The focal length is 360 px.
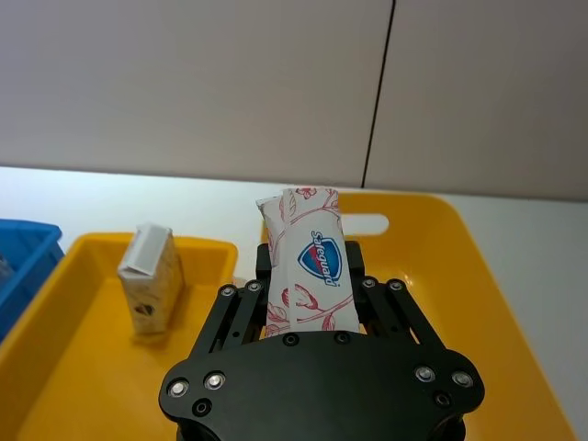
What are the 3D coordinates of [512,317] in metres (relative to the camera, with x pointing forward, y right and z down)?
(0.278, 0.168, 0.076)

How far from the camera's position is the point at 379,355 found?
11.2 cm

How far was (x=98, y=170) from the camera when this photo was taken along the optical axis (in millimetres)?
621

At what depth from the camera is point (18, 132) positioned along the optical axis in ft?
1.903

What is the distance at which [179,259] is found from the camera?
399 millimetres

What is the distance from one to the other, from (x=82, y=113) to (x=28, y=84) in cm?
7.6

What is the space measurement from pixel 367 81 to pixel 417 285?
277 mm

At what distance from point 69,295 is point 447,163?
54.2cm

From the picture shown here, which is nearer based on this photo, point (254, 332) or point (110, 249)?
point (254, 332)

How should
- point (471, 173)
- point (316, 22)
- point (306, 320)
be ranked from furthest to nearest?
point (471, 173), point (316, 22), point (306, 320)

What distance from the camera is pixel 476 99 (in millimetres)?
493

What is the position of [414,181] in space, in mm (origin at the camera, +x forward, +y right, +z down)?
(599, 198, -63)

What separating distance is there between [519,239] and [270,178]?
1.297ft

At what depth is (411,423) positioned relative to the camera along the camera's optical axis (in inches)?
3.61

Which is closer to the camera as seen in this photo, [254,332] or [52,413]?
[254,332]

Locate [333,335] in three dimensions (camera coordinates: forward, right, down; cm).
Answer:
(11.9, 1.2, 3.8)

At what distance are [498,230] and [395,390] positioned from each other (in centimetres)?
52.6

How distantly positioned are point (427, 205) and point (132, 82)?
433 mm

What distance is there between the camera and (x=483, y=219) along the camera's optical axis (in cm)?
56.3

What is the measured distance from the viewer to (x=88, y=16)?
454 millimetres

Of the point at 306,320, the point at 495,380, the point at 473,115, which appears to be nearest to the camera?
the point at 306,320

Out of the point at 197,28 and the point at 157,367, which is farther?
the point at 197,28

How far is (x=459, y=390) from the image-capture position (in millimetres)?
102
